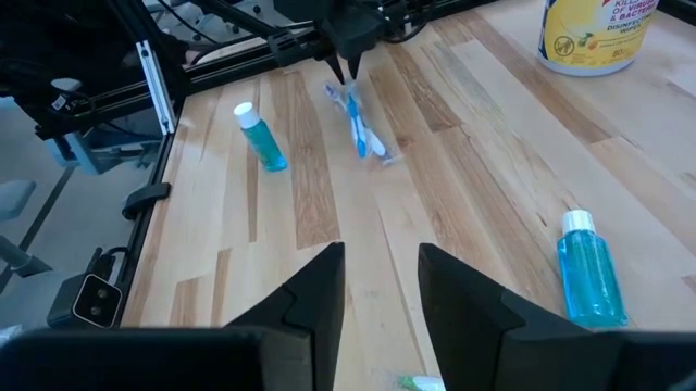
How much left-right adjustment before the fingers are lined up with the blue mouthwash bottle located at (588, 275)? Right 16.3 centimetres
What's the range from the camera to the blue mouthwash bottle located at (588, 275)? 25.4 centimetres
